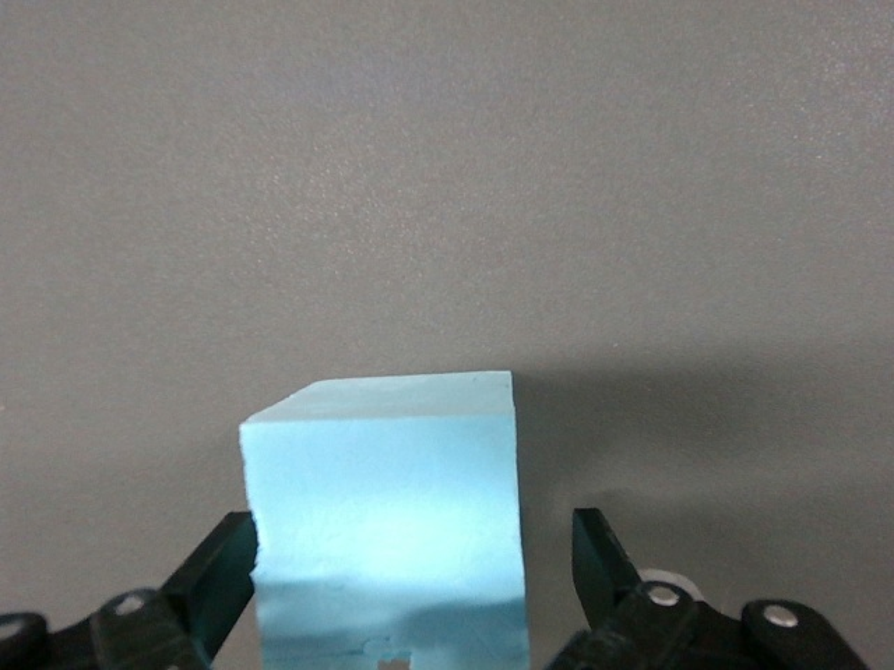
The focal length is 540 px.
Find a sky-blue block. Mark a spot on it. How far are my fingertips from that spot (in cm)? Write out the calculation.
Where the fingertips would meet: pixel (417, 545), depth ≈ 16.4 cm
Sky-blue block: pixel (383, 480), depth ≈ 11.8 cm
Ahead = object depth - fingertip depth = 11.8 - 16.4 = -4.6 cm
Right of the fingertips ≈ -0.4 cm
Down from the fingertips ≈ -3.2 cm
Total distance = sqrt(ahead^2 + right^2 + down^2) = sqrt((-4.6)^2 + (-0.4)^2 + (-3.2)^2) = 5.6 cm
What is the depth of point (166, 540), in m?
0.183
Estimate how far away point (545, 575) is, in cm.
17.4
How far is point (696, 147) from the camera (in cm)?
16.1
